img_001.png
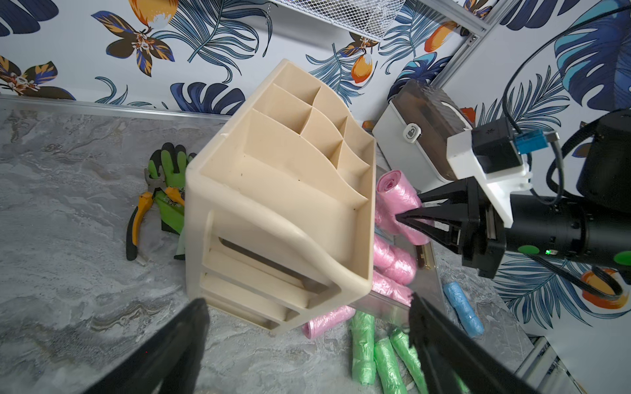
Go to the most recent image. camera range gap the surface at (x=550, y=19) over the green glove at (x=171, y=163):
13 cm
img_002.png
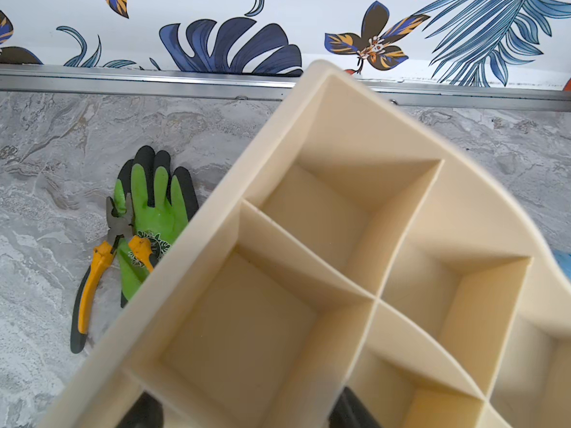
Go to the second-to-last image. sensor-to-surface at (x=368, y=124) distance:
88 cm
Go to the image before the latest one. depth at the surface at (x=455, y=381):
8 cm
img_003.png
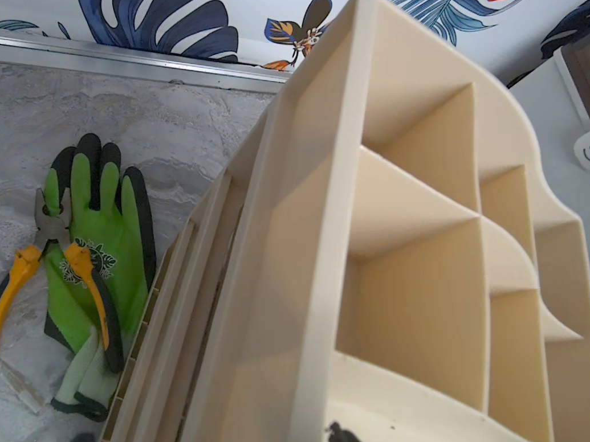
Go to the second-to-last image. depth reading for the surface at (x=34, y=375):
29 cm
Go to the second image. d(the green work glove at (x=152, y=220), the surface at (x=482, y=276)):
31 cm
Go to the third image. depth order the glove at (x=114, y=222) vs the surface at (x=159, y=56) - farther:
The surface at (x=159, y=56)
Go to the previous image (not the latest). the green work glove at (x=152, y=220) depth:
35 cm
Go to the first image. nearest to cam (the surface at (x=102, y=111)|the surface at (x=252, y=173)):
The surface at (x=252, y=173)
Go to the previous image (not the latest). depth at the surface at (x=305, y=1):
40 cm
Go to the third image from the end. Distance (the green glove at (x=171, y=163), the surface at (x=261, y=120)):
32 cm
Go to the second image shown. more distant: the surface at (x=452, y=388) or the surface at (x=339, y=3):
The surface at (x=339, y=3)
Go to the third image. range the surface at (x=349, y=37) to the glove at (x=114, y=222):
28 cm
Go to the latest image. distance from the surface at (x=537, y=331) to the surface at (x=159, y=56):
44 cm
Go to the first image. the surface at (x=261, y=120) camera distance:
20 cm
